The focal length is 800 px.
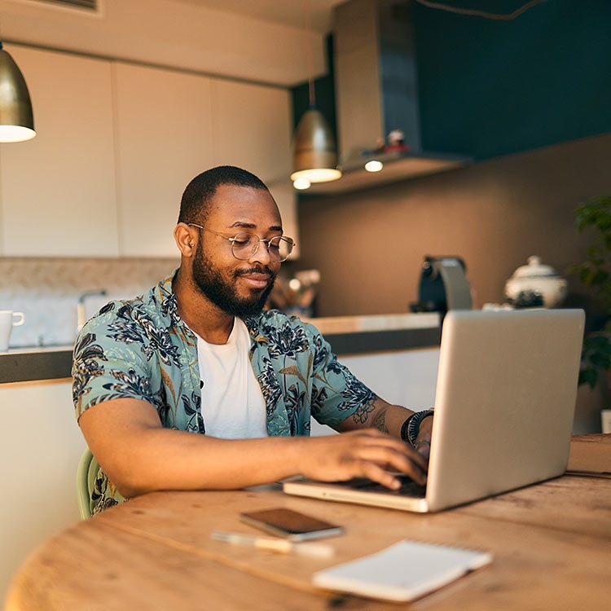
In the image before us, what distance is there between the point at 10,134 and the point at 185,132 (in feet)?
6.96

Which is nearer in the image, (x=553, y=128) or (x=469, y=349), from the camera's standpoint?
(x=469, y=349)

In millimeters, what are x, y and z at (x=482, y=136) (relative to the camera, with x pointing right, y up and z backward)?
(893, 852, -4035)

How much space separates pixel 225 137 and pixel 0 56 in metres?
2.41

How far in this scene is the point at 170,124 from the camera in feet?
15.0

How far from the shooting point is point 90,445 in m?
1.33

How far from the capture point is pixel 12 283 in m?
4.31

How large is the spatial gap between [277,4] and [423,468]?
370 cm

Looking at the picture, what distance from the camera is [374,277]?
184 inches

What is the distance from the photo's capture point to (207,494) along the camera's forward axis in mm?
1163

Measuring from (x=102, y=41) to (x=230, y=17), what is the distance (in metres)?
0.72

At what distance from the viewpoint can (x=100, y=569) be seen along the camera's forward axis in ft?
2.72

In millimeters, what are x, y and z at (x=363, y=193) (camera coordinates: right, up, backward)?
(339, 652, -4664)

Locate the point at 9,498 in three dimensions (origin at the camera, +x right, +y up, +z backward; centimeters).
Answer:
(-70, -45, -188)

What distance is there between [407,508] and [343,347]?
1.61 metres

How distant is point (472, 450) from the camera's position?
1008 millimetres

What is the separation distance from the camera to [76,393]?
1388mm

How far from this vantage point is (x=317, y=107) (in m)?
4.94

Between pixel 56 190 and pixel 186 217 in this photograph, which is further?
pixel 56 190

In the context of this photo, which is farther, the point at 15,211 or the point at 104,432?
the point at 15,211

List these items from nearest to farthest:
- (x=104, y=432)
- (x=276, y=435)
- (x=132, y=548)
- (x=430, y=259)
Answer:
(x=132, y=548), (x=104, y=432), (x=276, y=435), (x=430, y=259)

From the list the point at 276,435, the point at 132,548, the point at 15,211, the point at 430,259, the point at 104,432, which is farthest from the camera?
the point at 15,211

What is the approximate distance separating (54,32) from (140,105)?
2.28 feet
